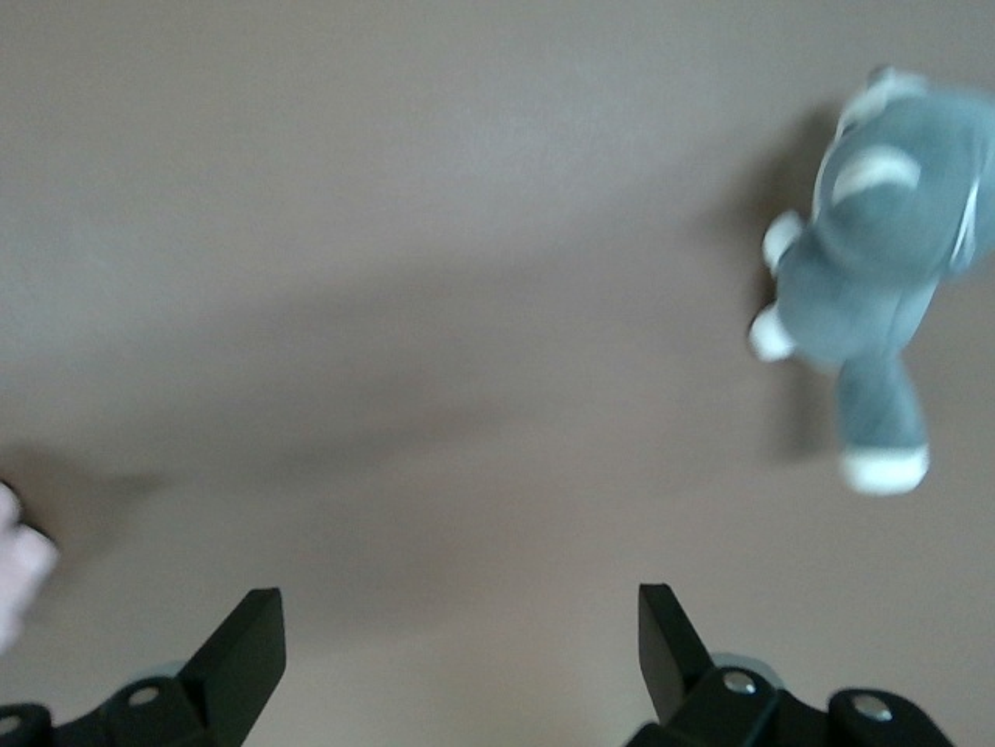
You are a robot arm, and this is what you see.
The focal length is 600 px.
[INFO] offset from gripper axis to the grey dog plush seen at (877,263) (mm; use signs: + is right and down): [244, -104]
